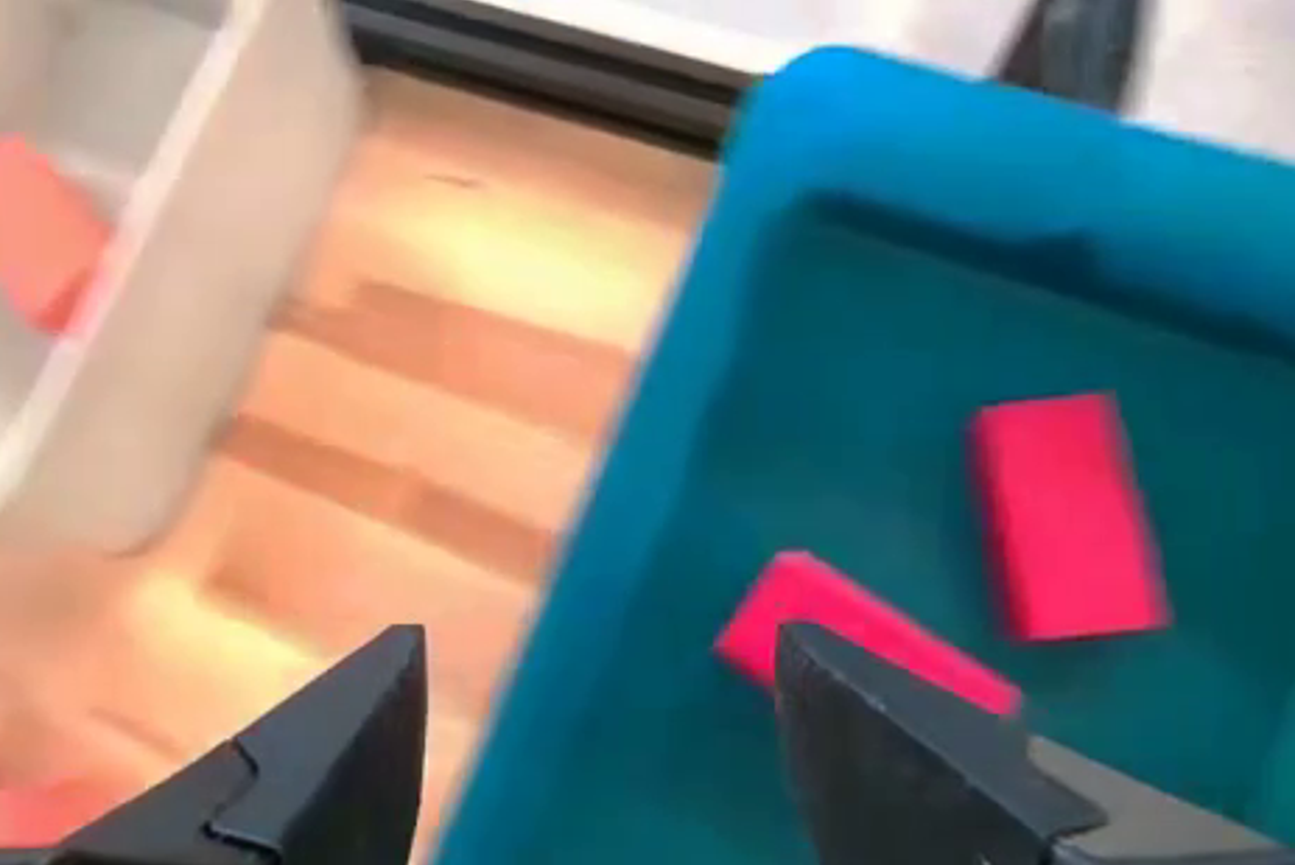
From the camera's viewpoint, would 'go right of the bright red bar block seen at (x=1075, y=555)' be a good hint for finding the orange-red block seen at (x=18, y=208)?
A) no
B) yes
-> A)
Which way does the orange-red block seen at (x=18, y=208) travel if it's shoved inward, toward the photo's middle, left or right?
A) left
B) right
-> B)
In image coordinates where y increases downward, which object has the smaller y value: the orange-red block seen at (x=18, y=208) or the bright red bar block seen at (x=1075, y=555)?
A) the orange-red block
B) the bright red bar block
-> A)
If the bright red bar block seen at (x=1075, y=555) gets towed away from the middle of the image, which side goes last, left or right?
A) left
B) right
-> A)
